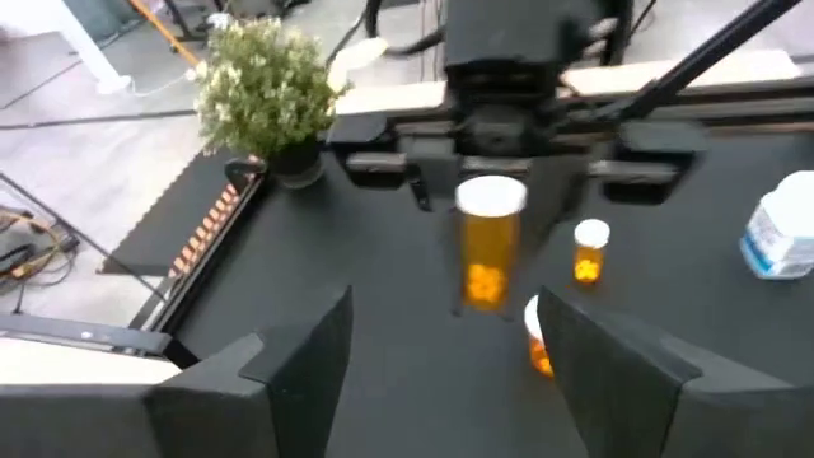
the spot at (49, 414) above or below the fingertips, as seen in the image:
Below.
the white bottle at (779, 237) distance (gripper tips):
0.37 metres.
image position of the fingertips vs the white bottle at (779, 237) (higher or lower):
Lower.
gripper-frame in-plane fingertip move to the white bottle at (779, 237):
Right: 0.29 metres, then down: 0.06 metres.
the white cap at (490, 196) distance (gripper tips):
0.08 metres.
